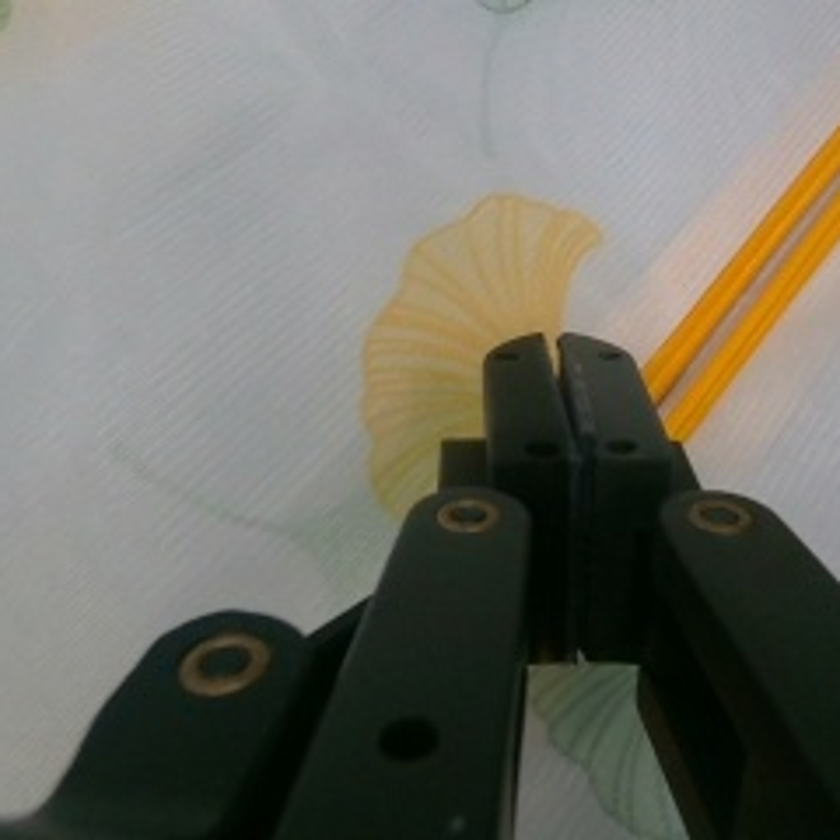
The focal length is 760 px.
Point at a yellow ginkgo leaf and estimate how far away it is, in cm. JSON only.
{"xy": [488, 271], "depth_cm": 12.0}
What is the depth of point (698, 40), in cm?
13.7
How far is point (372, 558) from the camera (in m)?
0.108
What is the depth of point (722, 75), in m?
0.135
